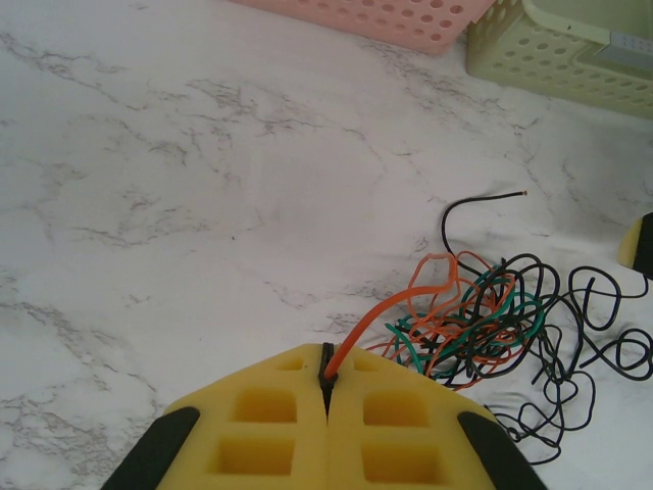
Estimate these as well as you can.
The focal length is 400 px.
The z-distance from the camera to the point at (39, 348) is 233 mm.
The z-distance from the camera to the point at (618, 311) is 318 mm.
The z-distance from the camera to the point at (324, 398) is 72 mm.
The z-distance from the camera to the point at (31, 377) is 229 mm.
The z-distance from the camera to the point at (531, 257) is 310 mm.
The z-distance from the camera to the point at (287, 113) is 291 mm.
